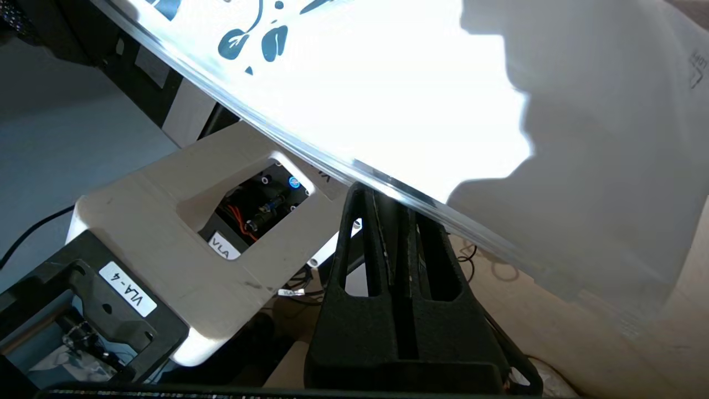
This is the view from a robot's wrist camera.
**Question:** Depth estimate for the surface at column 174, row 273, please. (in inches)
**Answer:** 9.8 in.

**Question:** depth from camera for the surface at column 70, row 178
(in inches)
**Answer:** 36.5 in.

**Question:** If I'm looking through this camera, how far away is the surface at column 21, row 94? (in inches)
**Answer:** 29.1 in.

